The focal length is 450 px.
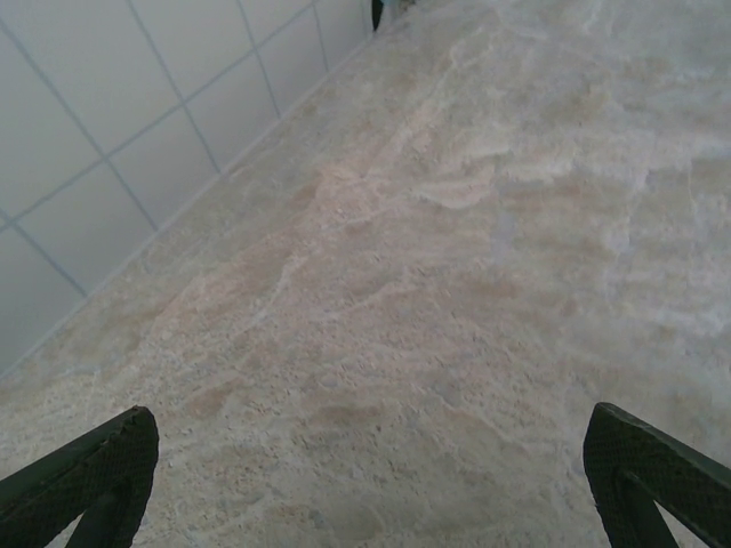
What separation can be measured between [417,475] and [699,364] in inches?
4.15

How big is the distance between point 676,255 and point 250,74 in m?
0.32

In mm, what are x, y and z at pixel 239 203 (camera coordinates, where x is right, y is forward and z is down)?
(-74, 263, -43)

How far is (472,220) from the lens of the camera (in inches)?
8.64

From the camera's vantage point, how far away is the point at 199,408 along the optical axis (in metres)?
0.18

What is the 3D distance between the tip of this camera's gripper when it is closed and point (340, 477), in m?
0.07

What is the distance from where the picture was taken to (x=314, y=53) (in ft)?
1.39

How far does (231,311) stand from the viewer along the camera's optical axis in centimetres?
21.0

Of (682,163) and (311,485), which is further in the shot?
(682,163)

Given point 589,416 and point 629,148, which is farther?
point 629,148

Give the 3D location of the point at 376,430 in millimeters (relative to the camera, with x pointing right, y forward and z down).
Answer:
(4, 160, 55)

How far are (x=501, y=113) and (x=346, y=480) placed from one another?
0.23 meters

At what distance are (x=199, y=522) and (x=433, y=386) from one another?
9.3 centimetres

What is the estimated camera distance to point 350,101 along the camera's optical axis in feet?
1.05

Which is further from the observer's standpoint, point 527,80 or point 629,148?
point 527,80

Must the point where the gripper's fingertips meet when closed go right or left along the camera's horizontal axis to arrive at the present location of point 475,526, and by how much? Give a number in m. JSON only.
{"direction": "right", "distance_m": 0.033}

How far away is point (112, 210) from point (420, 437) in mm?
243

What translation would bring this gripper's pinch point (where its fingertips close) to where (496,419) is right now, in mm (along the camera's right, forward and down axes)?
(44, 59, 17)

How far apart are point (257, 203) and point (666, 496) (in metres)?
0.23

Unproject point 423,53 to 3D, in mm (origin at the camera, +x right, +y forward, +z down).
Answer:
(46, 350, -175)

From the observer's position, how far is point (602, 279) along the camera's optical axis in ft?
0.60

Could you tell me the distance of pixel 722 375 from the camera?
0.494 ft

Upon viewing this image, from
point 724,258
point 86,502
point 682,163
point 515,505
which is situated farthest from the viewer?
point 682,163

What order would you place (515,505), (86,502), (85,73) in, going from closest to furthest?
(86,502) < (515,505) < (85,73)

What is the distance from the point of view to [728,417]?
0.465 feet

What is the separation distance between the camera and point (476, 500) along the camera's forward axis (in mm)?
139

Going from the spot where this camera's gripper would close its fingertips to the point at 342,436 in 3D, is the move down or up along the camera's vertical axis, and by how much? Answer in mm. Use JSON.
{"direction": "down", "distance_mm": 25}
